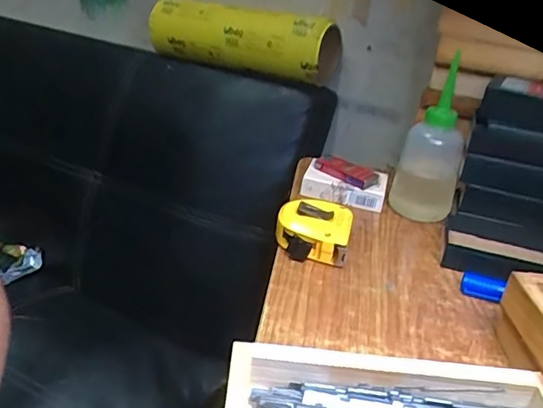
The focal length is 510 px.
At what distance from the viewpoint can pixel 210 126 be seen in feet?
2.84

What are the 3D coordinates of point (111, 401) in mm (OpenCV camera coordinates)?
(-233, 286, 746)

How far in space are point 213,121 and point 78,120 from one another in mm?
310

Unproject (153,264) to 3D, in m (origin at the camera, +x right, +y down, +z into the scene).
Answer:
(-0.219, 0.112, 0.957)

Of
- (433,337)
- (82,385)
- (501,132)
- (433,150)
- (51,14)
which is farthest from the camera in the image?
(51,14)

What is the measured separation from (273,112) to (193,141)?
0.15m

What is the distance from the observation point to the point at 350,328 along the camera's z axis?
0.38 meters

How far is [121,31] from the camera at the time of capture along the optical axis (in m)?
1.06

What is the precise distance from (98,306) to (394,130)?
61.6cm

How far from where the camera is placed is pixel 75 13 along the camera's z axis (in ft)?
3.71

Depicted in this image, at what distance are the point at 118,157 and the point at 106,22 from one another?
33.4cm

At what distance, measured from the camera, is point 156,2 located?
926 millimetres

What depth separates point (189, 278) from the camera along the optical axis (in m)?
0.94

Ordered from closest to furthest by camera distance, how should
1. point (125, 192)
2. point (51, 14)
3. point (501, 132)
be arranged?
point (501, 132)
point (125, 192)
point (51, 14)

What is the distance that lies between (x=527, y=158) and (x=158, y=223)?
0.60m

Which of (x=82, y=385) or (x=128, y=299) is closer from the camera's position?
(x=82, y=385)

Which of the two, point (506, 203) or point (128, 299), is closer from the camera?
point (506, 203)

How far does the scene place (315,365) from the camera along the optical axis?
1.014 feet

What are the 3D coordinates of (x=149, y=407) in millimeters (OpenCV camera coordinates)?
(-177, 296, 748)

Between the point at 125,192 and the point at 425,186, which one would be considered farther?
the point at 125,192

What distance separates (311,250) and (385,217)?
132mm

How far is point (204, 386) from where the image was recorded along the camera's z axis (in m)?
0.79

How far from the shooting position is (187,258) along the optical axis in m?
0.91
